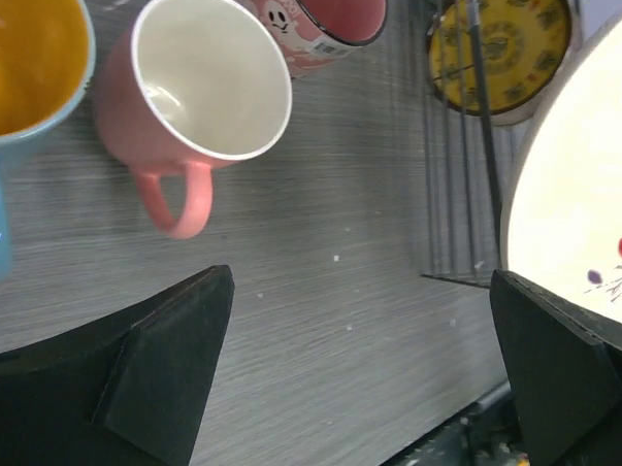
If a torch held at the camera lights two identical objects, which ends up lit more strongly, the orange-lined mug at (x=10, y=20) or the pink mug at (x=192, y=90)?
the orange-lined mug
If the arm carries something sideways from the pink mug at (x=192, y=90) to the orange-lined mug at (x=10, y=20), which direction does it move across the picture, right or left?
left
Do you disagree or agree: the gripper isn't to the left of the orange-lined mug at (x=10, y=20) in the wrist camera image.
agree
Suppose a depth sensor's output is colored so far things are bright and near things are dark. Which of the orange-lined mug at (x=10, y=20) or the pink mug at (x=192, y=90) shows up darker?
the orange-lined mug
